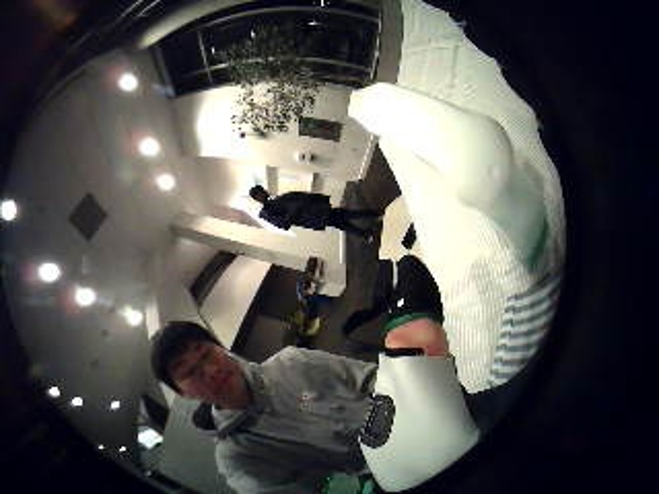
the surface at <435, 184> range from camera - 20cm
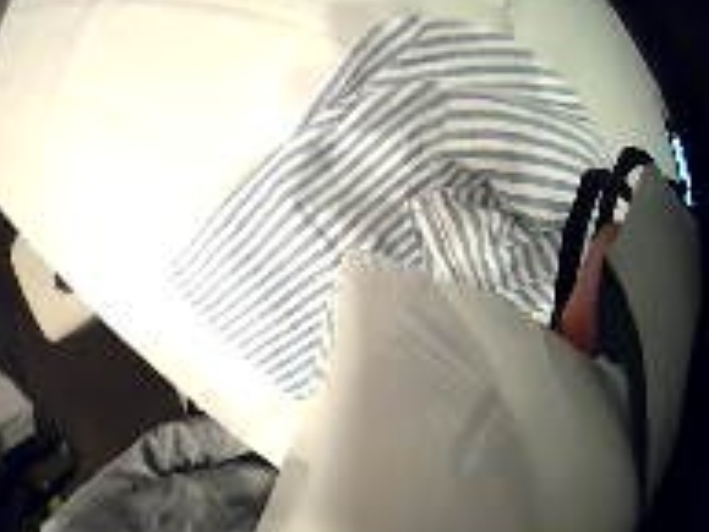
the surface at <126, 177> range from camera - 19cm
